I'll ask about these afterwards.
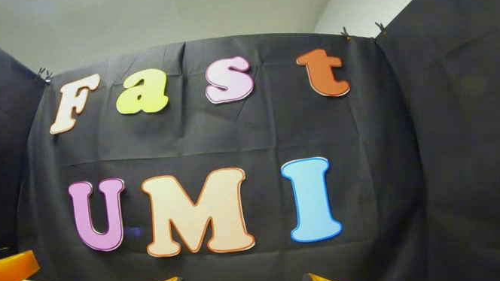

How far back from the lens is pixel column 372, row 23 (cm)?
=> 133cm.
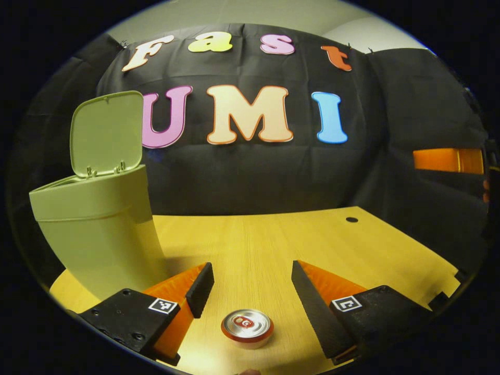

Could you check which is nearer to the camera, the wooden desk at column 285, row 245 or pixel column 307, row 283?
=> Pixel column 307, row 283.
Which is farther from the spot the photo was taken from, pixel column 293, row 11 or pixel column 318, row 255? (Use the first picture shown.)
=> Pixel column 293, row 11.
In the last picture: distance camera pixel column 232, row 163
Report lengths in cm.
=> 68cm.
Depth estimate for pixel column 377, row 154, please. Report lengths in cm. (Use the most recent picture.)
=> 66cm.
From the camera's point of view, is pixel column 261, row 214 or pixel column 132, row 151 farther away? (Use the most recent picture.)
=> Pixel column 261, row 214.
